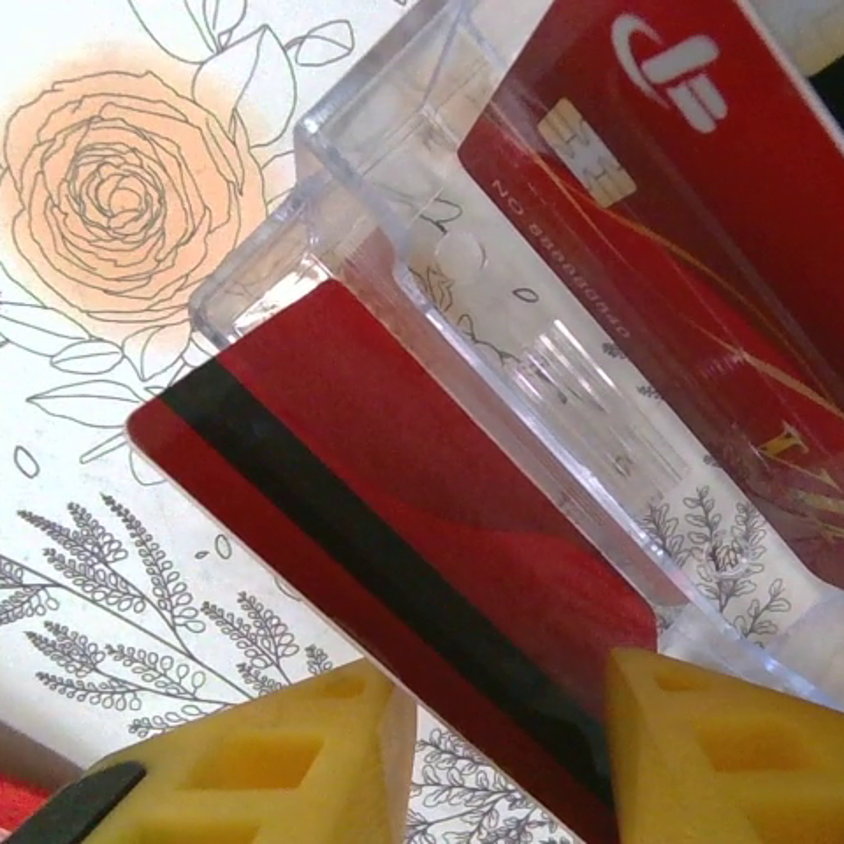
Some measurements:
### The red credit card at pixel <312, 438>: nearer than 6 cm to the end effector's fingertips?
yes

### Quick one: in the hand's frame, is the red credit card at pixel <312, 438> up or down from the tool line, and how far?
up: 3.4 cm

